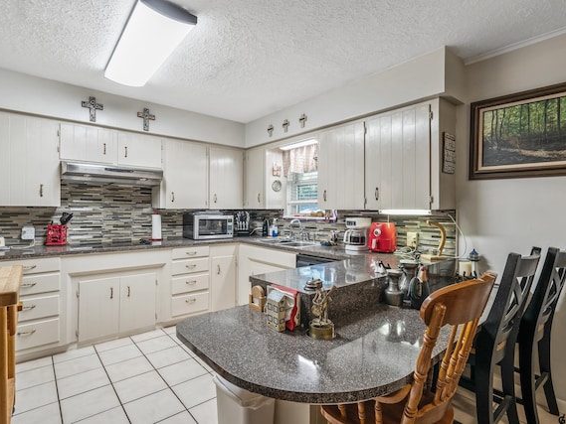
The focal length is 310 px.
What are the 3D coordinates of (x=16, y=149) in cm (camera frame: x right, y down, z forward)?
(-238, -56, 275)

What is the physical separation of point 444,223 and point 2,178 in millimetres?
3815

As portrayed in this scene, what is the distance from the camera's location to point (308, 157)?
384cm

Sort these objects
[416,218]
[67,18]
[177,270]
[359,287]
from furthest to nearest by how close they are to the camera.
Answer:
[177,270]
[416,218]
[67,18]
[359,287]

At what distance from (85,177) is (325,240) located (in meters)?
2.62

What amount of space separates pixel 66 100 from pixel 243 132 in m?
2.04

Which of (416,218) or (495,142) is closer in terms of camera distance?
(495,142)

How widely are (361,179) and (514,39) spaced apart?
144 centimetres

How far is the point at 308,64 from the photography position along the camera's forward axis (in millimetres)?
2531

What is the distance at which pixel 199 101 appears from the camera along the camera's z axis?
11.2ft

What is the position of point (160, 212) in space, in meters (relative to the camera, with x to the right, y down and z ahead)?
(-1.54, 0.00, 3.90)

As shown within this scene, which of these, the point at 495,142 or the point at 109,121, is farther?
the point at 109,121

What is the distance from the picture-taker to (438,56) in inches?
89.6

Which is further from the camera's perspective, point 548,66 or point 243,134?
point 243,134

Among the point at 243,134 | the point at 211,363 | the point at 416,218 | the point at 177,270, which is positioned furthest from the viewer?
the point at 243,134

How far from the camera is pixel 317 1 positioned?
1775 millimetres

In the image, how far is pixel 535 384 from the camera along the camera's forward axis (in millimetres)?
1781

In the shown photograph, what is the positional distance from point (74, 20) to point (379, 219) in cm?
284

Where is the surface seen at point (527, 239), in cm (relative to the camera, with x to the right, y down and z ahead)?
(170, 19, 216)

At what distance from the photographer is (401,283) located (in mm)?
1707

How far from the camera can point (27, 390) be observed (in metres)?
2.16

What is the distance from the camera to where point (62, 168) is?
2938 millimetres

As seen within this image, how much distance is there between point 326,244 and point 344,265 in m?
1.24
